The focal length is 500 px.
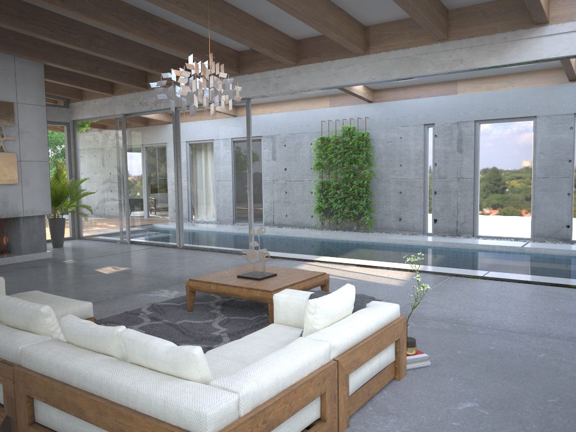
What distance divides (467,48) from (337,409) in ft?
17.5

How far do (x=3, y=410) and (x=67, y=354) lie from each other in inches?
25.4

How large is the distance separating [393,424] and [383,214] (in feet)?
30.4

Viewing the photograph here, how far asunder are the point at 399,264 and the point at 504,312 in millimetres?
2771

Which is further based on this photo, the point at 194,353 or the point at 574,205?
the point at 574,205

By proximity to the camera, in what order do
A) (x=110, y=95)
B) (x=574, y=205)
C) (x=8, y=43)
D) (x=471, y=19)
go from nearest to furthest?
(x=471, y=19) < (x=8, y=43) < (x=574, y=205) < (x=110, y=95)

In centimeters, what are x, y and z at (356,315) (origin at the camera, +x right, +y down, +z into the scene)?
(43, 62, 312)

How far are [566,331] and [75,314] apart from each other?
4.30 meters

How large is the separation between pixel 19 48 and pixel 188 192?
364 cm

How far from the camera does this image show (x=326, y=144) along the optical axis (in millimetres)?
12367

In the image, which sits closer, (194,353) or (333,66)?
(194,353)

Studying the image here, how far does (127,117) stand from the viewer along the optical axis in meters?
10.5

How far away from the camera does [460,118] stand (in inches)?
420

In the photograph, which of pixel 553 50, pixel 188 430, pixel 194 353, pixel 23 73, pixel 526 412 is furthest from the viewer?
pixel 23 73

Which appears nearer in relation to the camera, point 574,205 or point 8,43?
point 8,43

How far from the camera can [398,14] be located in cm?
668

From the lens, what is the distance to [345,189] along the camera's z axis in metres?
12.1

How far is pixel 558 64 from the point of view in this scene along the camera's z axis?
940 centimetres

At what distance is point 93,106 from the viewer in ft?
35.8

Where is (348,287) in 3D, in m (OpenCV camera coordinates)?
(0.39, 0.47, 3.25)

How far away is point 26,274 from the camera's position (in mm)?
7355

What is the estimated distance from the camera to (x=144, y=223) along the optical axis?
10.4 metres

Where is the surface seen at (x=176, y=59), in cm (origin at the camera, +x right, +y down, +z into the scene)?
(-198, -277, 886)
